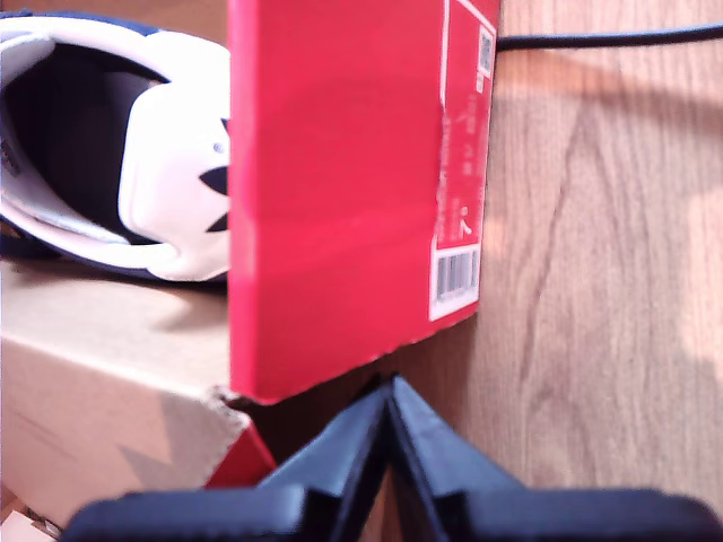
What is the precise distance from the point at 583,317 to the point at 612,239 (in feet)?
0.085

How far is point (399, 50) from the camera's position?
109 millimetres

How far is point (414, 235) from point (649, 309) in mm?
80

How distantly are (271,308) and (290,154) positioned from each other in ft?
0.083

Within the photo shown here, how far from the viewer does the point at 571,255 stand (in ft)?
0.538

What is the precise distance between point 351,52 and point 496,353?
11.8 centimetres

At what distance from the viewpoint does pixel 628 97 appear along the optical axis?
15.2 cm

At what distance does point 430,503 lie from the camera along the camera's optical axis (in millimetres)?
77

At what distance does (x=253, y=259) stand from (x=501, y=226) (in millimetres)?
116

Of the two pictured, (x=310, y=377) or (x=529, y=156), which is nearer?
(x=310, y=377)

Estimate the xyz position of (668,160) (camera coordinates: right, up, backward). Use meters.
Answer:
(0.085, 0.035, -0.148)

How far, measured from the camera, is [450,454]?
0.089 meters

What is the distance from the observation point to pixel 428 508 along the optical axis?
3.12 inches

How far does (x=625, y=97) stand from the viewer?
15.3cm

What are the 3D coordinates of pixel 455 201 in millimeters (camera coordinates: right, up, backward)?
(23, 23, -146)

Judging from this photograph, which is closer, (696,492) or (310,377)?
(310,377)

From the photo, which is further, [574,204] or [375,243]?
[574,204]

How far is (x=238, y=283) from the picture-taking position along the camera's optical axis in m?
0.080

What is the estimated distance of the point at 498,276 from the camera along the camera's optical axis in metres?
0.177

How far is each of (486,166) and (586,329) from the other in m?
0.063

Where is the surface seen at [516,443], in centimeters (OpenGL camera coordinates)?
(4.9, -5.6, -17.7)
